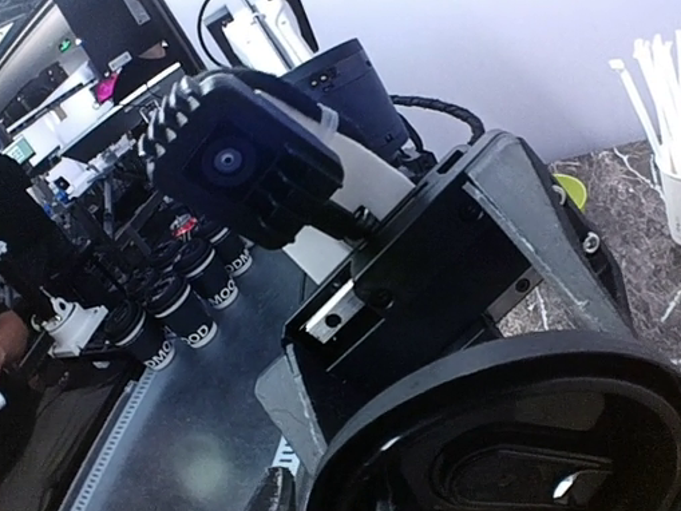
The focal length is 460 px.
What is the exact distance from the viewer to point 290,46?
0.345 meters

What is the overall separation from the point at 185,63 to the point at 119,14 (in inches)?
7.93

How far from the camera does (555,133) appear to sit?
2.348 ft

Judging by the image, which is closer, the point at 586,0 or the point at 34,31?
the point at 586,0

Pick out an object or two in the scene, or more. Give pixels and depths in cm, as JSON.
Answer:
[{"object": "lid", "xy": [517, 466], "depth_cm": 9.1}]

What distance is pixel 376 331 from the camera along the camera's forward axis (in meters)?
0.163

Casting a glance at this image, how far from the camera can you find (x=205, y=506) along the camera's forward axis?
492 mm

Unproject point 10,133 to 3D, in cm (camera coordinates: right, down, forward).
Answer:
(-255.3, -94.6, 282.4)

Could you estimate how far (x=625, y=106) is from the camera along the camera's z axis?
648 millimetres

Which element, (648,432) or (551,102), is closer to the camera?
(648,432)

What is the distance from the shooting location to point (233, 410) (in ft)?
1.991

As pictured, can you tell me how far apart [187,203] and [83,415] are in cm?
86.2

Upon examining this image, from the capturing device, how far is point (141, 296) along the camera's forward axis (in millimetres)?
750

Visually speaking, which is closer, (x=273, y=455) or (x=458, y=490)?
(x=458, y=490)

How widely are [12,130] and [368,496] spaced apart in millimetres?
3911

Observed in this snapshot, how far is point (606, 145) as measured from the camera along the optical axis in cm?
69.7

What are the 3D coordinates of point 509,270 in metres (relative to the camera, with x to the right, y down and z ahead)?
(0.061, 0.006, 0.158)

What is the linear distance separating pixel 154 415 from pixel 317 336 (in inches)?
24.91
